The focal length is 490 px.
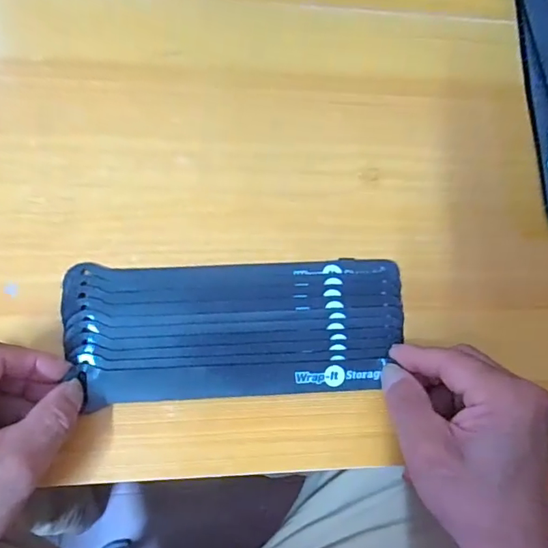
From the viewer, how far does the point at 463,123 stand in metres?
0.349

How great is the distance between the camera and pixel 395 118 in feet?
1.135

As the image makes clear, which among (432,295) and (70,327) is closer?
(70,327)

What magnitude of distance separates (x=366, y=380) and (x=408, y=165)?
5.74 inches

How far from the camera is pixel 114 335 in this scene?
280mm

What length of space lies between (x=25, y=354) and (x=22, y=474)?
63 millimetres

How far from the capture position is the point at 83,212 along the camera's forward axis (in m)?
0.311

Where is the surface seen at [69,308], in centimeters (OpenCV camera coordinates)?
(-11.7, 2.2, 28.3)

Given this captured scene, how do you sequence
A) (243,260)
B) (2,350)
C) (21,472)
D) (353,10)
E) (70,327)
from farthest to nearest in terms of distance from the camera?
(353,10) > (243,260) > (70,327) > (2,350) > (21,472)

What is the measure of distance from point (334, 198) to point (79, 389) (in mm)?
196

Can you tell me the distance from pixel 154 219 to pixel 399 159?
0.163 metres

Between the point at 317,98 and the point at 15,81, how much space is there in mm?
184

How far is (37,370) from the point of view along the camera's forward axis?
0.252 meters

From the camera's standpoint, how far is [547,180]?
345 mm

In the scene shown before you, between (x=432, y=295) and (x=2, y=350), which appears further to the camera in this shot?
(x=432, y=295)

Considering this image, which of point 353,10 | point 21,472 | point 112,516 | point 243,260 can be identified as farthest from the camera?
point 112,516

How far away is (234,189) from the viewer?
1.066 feet

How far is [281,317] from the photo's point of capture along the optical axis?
298 mm

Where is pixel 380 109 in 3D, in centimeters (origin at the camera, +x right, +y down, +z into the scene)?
(7.0, -10.1, 34.6)

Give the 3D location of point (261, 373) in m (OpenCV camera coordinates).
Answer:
(-0.008, 0.061, 0.288)

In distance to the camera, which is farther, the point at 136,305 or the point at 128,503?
the point at 128,503

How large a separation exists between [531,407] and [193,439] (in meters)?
0.184

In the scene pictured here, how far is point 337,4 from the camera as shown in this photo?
36.3cm
